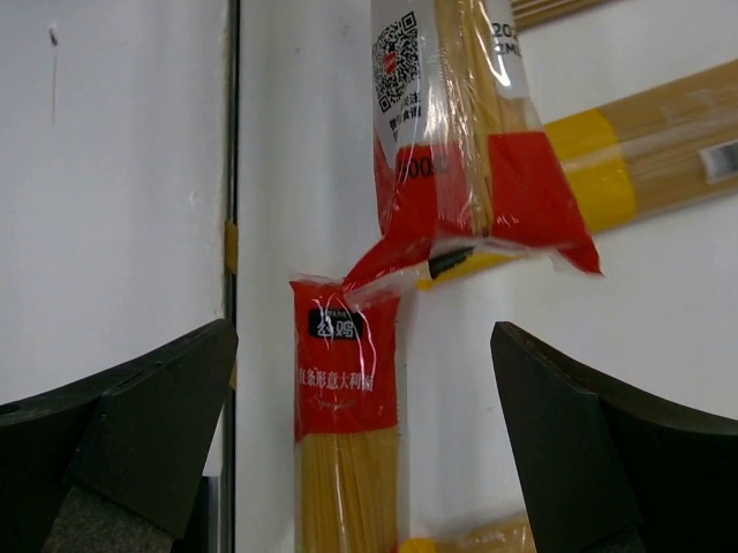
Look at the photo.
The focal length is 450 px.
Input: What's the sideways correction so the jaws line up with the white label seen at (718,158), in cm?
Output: 22.3 cm right
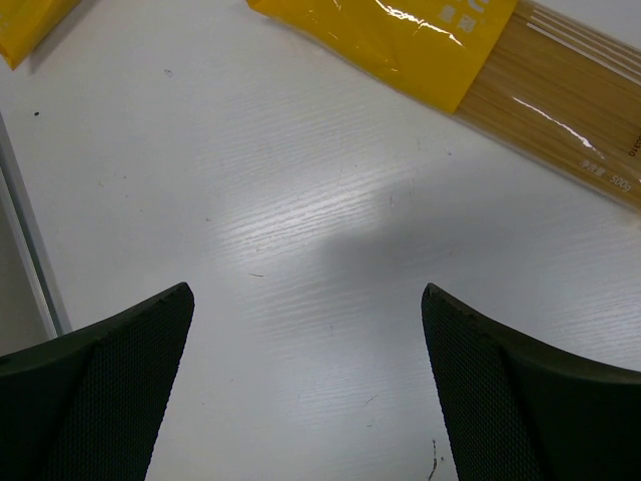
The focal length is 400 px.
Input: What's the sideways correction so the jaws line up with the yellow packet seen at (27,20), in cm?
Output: 21.4 cm left
